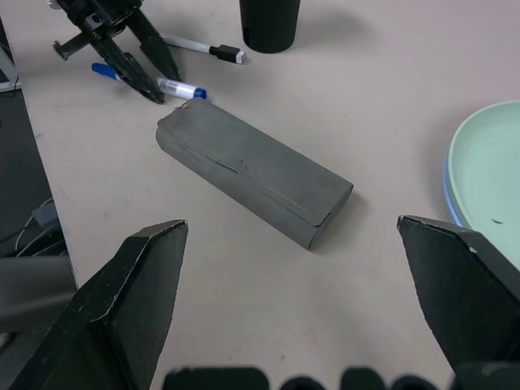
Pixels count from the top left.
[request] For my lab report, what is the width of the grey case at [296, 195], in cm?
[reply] 5.5
